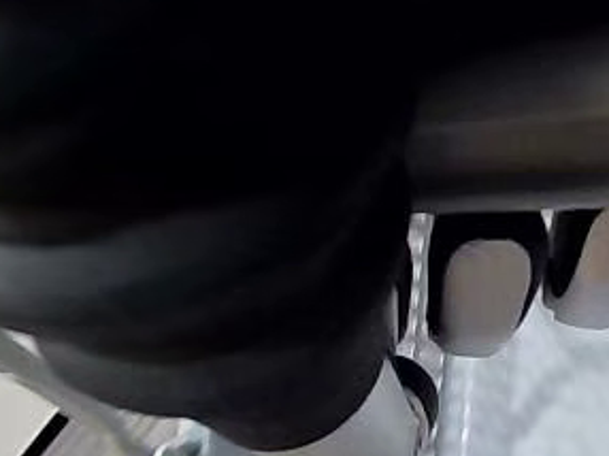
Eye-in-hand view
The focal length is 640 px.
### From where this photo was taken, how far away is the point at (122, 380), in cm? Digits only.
7.0

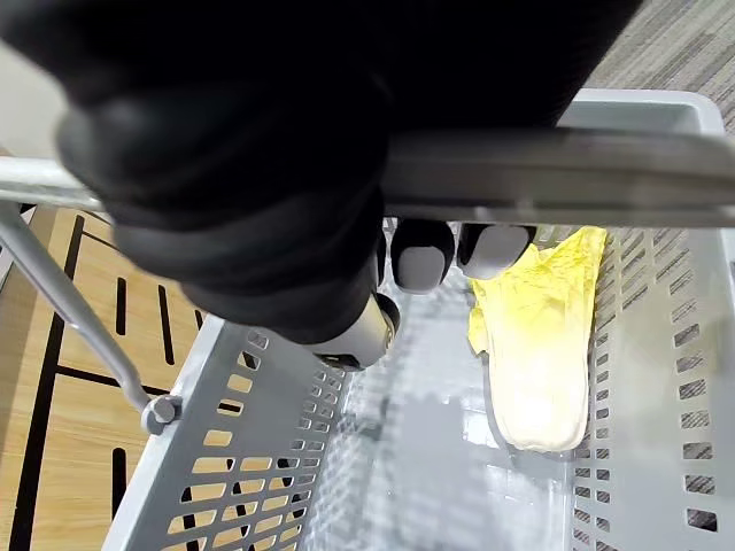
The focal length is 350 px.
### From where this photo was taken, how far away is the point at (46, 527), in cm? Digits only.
33.4

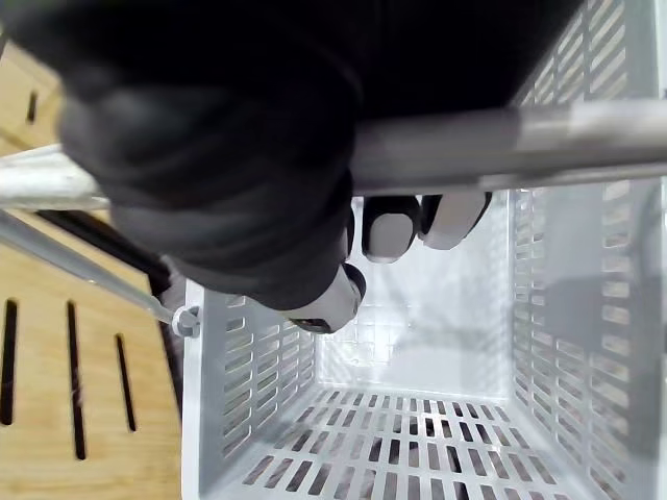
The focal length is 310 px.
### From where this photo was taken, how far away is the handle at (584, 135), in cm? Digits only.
5.6

